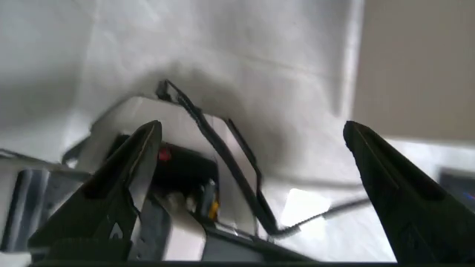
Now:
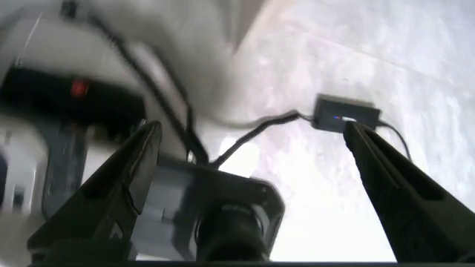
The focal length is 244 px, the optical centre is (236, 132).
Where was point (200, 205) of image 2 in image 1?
out of view
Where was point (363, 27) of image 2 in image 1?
out of view
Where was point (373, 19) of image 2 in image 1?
out of view
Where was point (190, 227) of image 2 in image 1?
out of view
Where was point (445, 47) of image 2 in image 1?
out of view
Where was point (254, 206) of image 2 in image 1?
out of view
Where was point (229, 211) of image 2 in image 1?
out of view
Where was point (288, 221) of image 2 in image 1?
out of view
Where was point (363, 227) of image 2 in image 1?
out of view
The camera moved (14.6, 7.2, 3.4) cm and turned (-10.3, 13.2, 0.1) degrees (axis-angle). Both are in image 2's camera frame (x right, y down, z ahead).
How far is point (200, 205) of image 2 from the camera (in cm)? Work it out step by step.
In image 1: out of view, so can't triangulate
Estimated depth ≈ 33.2 cm
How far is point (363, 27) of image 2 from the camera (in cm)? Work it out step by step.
In image 1: out of view, so can't triangulate
Estimated depth ≈ 75.6 cm
